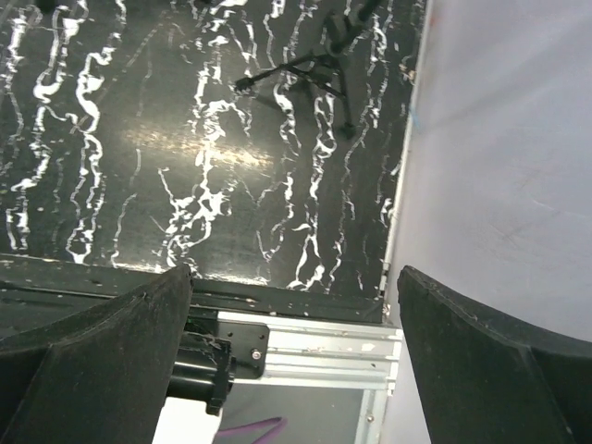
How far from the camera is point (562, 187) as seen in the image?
30.8cm

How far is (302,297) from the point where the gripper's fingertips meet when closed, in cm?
34.2

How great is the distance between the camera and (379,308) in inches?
20.47

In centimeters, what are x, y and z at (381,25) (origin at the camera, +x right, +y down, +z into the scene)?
(11.5, -27.1, 48.7)

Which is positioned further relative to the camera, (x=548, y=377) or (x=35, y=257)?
(x=35, y=257)

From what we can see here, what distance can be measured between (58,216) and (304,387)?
0.367m

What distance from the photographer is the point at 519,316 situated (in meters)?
0.327

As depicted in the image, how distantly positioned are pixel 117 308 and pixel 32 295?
389 mm

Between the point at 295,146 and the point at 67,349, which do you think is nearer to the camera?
the point at 67,349

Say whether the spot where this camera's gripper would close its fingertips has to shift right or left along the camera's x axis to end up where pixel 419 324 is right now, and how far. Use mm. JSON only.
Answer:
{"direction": "right", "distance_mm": 43}

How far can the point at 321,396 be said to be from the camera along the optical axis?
495 mm

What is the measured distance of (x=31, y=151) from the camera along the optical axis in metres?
0.385

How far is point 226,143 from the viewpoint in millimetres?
440

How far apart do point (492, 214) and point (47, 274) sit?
0.484 m

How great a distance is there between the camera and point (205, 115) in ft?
1.417

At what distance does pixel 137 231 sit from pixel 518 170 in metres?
0.412

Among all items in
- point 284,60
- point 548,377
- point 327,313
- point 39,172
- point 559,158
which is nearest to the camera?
point 548,377

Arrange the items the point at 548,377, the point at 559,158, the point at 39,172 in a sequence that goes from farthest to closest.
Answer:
the point at 39,172 → the point at 559,158 → the point at 548,377

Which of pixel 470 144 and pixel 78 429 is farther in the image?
pixel 470 144

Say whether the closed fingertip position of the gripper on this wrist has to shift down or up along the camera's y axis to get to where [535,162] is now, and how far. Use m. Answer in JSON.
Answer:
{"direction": "up", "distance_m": 0.079}

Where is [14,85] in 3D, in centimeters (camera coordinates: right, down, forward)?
(-29.7, -14.7, 37.7)

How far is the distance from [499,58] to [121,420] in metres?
0.472

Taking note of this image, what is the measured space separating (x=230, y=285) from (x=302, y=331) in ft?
0.382

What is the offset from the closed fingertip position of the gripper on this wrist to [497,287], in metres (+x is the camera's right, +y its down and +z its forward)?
(0.199, 0.041, 0.205)

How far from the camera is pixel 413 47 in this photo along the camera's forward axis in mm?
502

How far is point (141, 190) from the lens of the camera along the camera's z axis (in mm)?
417

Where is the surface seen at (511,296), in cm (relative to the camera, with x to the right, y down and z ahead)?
(20.2, 6.7, 33.8)
